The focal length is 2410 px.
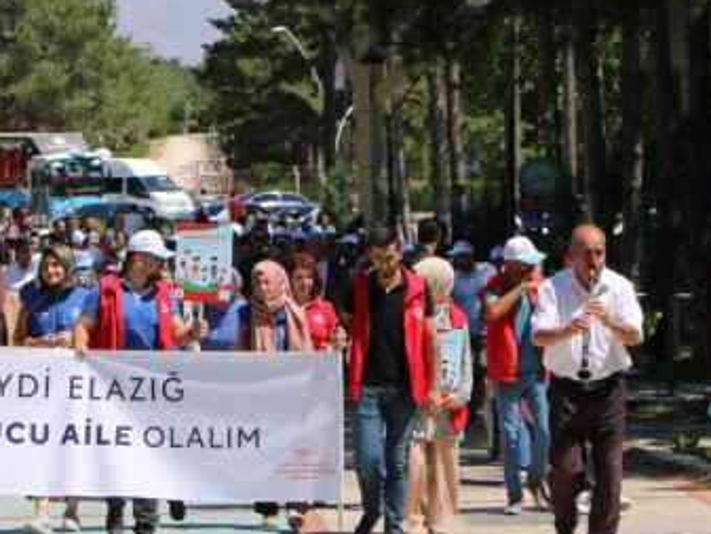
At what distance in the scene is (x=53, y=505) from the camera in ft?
53.8

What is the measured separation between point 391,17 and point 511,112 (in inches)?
571

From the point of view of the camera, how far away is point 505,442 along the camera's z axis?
15222mm

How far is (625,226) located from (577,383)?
21800 millimetres

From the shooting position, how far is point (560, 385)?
1253 cm

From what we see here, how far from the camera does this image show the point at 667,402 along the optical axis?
76.2 feet

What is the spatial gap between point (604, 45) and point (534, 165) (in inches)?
766

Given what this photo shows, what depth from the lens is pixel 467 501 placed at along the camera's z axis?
1608cm

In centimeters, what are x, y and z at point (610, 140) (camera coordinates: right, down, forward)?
(712, -355, 6816)

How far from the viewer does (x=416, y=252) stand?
16144 mm

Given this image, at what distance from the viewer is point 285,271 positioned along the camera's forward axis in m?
15.6

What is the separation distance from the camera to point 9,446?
43.4ft

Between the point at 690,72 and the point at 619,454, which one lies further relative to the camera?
the point at 690,72

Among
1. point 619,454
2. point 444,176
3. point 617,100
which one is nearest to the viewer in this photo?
point 619,454

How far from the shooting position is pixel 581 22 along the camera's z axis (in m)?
27.9

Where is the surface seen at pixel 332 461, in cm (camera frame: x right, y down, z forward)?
(-13, 107, 1332)

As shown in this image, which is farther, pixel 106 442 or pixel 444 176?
pixel 444 176

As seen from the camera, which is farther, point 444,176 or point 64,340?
point 444,176

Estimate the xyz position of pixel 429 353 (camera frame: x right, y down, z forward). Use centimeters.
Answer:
(40, 47, 1309)

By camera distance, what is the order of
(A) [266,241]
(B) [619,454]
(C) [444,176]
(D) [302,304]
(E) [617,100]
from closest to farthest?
1. (B) [619,454]
2. (D) [302,304]
3. (A) [266,241]
4. (C) [444,176]
5. (E) [617,100]

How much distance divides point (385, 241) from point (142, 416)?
1.69 metres

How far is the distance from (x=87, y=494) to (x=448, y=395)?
221 centimetres

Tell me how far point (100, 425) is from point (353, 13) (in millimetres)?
20128
